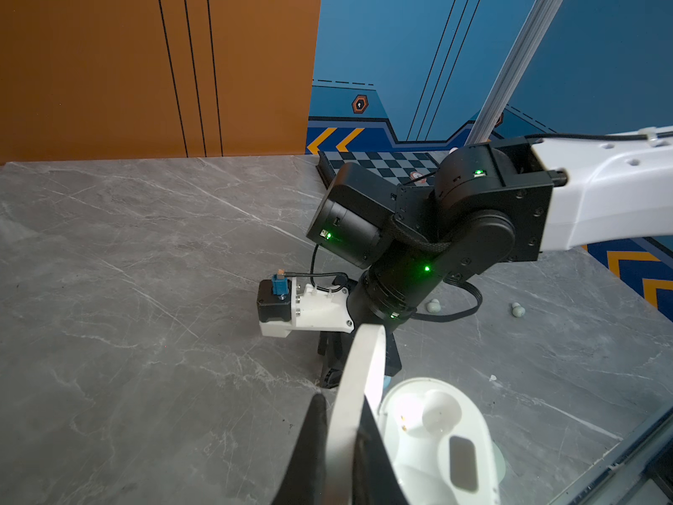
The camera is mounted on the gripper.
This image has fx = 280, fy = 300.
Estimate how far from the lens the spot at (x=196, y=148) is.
~627mm.
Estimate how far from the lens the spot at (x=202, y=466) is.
~278mm.
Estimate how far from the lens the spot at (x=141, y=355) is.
~332mm.
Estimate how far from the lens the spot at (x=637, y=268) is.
~636mm.
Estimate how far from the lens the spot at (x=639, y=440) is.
~380mm.
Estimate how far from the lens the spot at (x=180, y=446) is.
~285mm.
